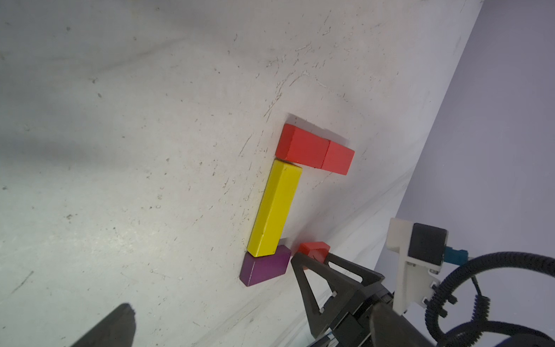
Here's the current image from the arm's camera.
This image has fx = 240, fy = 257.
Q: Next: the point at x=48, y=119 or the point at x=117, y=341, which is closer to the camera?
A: the point at x=117, y=341
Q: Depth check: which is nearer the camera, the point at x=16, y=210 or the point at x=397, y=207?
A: The closer one is the point at x=16, y=210.
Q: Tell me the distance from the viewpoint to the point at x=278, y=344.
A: It's about 35.3 cm away.
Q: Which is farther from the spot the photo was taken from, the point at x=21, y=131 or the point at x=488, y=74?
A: The point at x=488, y=74 sits farther back.
